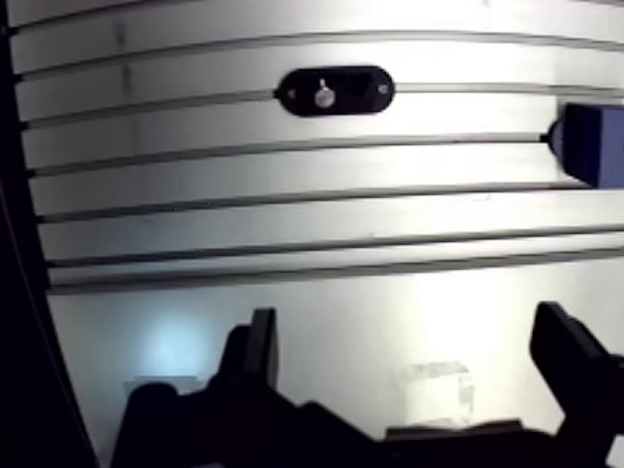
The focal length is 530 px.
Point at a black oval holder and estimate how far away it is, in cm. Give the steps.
Location: (334, 90)
Opposite edges: (273, 94), (394, 88)
Span in the image = sqrt((394 - 273)^2 + (94 - 88)^2) = 121 px
Real span: about 11.0 cm
Depth = focal length * real span / span in the image = 530 * 11.0 / 121 = 48.2 cm
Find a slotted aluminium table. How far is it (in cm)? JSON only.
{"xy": [282, 213], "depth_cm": 50.9}
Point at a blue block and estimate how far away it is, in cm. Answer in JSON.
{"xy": [610, 143], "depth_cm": 42.2}
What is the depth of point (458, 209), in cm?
51.3
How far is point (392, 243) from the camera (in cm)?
52.7
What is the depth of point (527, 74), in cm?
46.7
